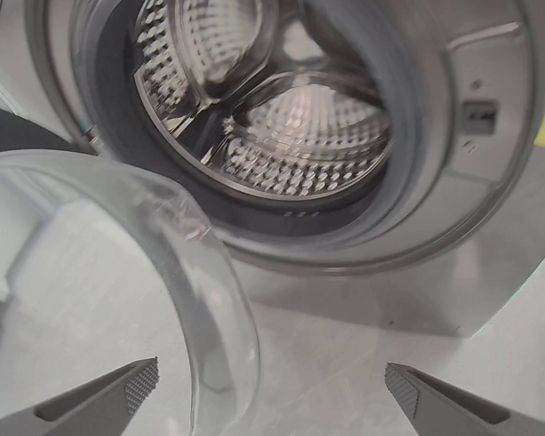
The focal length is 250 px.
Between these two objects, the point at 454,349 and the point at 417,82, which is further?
the point at 454,349

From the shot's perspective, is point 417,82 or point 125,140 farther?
point 125,140

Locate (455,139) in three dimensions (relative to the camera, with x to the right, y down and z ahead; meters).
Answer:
(0.113, -0.051, 0.129)

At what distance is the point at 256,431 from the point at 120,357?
1.922 ft

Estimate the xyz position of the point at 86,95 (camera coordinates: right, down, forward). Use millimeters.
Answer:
(-175, -121, 188)

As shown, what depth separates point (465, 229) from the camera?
17.4 centimetres

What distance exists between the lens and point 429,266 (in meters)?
0.228

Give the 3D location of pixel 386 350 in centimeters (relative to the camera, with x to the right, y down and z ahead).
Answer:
(23.6, 26.6, 43.0)

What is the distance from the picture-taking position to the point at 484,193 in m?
0.144

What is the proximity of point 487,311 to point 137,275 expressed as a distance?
3.741ft

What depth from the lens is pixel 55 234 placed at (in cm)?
190.2

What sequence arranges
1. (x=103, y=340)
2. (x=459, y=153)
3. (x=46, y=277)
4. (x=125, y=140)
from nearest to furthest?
(x=459, y=153)
(x=125, y=140)
(x=103, y=340)
(x=46, y=277)

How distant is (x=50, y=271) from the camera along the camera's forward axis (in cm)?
150.2

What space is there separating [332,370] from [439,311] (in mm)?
262

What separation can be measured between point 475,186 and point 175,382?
0.758 m

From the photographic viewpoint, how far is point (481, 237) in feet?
0.561

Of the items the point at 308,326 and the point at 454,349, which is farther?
the point at 308,326

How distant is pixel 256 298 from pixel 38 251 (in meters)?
2.647

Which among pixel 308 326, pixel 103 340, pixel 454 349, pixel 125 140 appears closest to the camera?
pixel 125 140

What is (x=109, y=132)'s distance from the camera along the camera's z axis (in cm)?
23.7

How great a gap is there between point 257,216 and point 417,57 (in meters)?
0.272

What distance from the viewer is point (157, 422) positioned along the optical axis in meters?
0.495

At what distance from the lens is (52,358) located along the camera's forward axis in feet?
2.807
